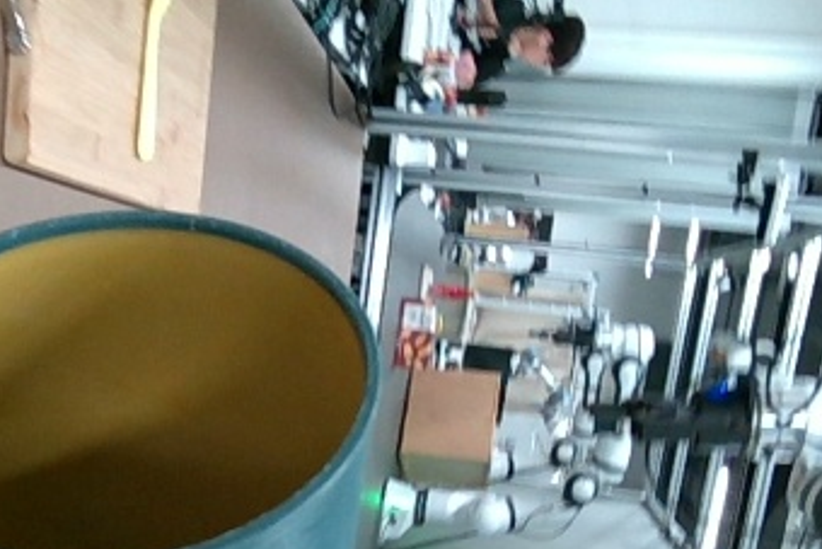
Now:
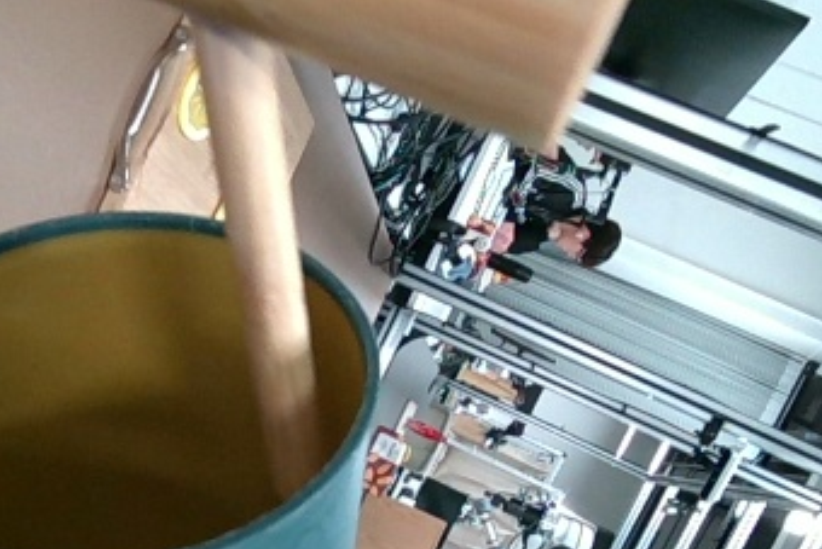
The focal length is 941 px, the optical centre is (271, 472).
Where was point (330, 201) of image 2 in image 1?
[268, 50]
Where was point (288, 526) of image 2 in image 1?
moved
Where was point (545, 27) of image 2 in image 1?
out of view
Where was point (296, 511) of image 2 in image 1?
moved
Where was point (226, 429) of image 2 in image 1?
moved
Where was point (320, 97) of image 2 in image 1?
out of view
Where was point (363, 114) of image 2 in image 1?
out of view
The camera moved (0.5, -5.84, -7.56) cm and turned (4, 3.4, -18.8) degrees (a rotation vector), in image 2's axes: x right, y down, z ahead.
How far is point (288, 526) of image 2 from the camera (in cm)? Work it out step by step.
Match in image 1: it moved, so can't triangulate
Depth ≈ 12.6 cm
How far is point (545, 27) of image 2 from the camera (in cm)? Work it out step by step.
Match in image 1: out of view, so can't triangulate
Depth ≈ 8.9 cm
